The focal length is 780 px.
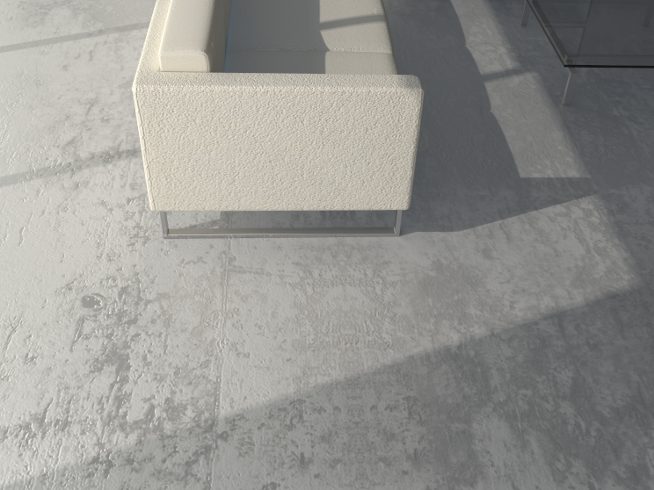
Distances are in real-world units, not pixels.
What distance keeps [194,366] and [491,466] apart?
2.73 ft

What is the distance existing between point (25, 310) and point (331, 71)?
1.23 m

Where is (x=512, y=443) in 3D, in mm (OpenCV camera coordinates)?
(476, 509, 1988)

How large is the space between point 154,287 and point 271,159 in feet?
1.73

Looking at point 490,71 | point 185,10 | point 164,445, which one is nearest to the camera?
point 164,445

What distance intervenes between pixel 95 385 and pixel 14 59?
1888 mm

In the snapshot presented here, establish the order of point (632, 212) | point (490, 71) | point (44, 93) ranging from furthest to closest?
point (490, 71) > point (44, 93) > point (632, 212)

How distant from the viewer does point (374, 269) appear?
247 cm

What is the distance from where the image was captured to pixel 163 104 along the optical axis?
2.16 metres

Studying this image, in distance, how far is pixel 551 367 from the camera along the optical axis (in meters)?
2.18

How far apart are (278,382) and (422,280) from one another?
591mm

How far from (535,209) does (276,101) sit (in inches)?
42.2

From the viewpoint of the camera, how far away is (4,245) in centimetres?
250

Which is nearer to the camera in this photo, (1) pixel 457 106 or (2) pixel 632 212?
(2) pixel 632 212

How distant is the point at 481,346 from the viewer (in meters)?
2.23

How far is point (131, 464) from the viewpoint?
1924 mm

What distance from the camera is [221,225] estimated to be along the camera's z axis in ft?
8.55

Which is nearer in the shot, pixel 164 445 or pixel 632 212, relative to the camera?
pixel 164 445

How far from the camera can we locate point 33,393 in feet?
6.81

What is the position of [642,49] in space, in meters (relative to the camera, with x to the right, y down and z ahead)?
(1.34, -0.83, 3.26)

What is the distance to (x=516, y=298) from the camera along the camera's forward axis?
2385 mm

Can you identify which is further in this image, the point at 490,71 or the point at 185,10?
the point at 490,71

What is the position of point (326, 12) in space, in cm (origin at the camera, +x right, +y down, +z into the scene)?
(0, -89, 298)
